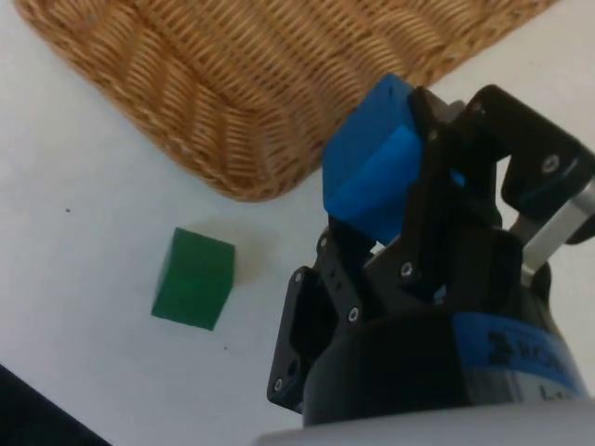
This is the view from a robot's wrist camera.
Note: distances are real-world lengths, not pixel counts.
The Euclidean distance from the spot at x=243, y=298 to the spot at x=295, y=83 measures 201 millimeters.
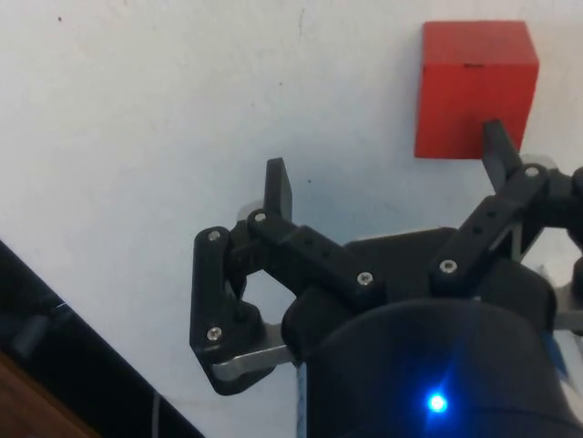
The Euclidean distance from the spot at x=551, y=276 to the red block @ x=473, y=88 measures 180 millimeters.
